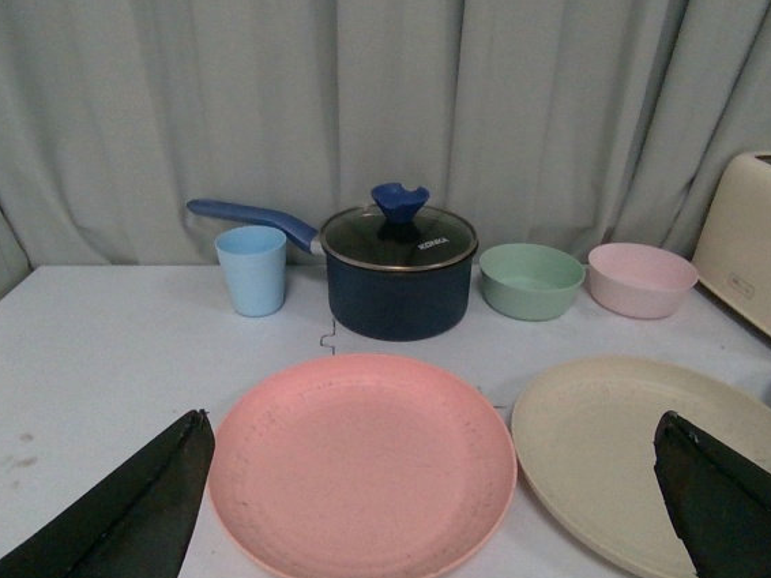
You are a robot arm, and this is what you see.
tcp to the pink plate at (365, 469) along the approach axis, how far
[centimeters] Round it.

22 centimeters

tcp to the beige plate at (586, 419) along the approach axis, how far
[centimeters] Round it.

27 centimeters

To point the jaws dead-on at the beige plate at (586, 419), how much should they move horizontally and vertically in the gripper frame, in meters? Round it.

0.17 meters to the right, 0.25 meters down

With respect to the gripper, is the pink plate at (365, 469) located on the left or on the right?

left

